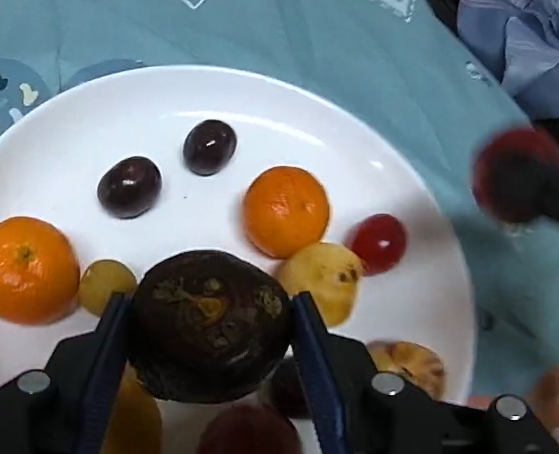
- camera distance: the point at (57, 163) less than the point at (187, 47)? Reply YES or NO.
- YES
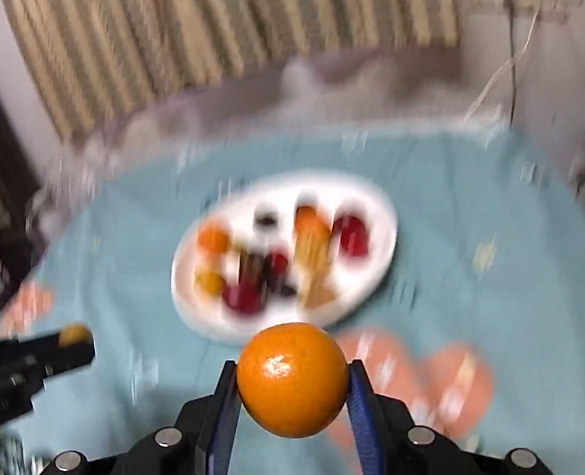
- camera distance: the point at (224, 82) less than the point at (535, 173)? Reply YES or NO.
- NO
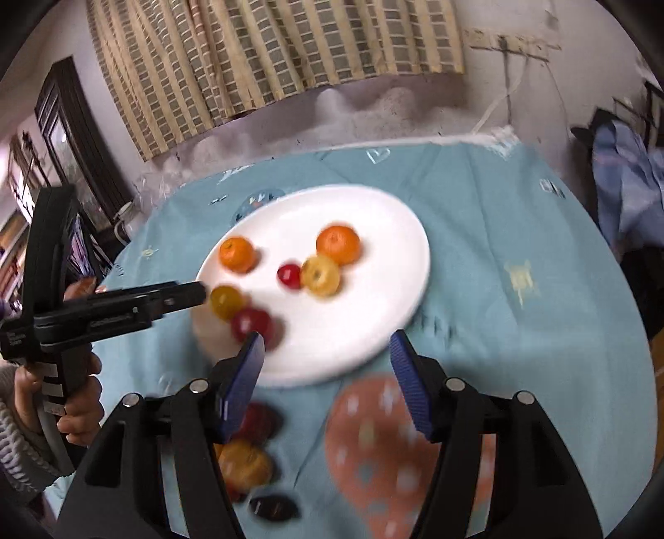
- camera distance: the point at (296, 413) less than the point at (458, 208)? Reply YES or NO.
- YES
